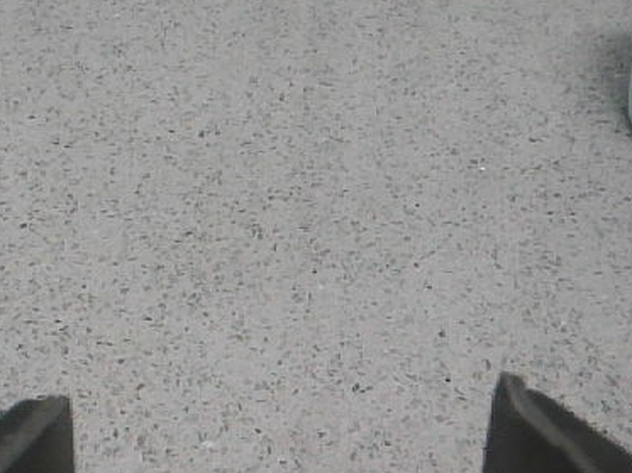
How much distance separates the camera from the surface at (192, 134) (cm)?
37.5 centimetres.
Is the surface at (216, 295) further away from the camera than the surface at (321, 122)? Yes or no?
No.
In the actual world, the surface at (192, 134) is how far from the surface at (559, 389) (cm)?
19.0 centimetres.
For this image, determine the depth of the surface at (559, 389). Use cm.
30.3 centimetres.
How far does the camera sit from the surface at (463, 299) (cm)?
32.6 centimetres.
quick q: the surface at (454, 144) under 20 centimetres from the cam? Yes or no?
No.
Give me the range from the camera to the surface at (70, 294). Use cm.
31.7 centimetres.
